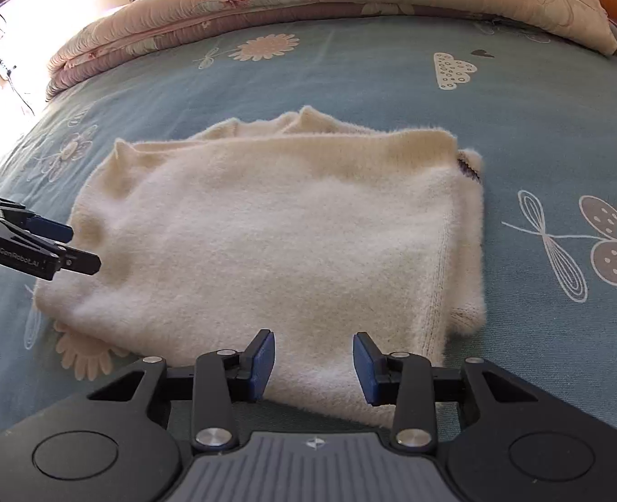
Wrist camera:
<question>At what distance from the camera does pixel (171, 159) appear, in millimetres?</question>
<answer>Looks like 387 millimetres.</answer>
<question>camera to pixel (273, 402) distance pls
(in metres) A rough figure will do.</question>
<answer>Maybe 0.22 metres.</answer>
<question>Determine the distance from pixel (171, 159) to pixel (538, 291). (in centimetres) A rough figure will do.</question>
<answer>Somewhere around 42 centimetres.</answer>
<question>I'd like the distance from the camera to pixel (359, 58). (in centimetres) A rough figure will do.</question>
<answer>Its depth is about 50 centimetres.</answer>
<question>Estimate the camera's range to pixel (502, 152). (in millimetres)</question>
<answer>The camera is 321 millimetres from pixel (502, 152).</answer>
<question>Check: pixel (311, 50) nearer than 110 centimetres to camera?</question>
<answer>yes</answer>
